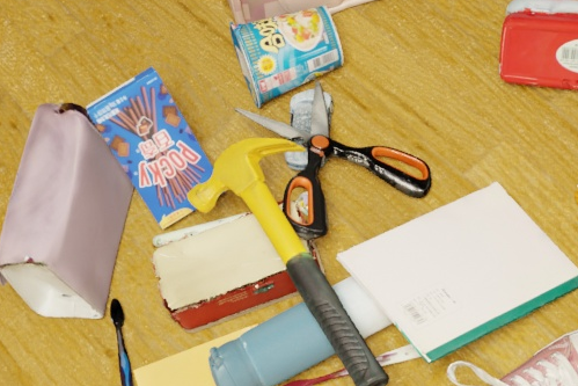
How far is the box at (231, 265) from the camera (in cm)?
111.9
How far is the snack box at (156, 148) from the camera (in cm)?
115.5
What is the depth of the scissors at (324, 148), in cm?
113.3
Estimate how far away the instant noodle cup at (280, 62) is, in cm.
120.1
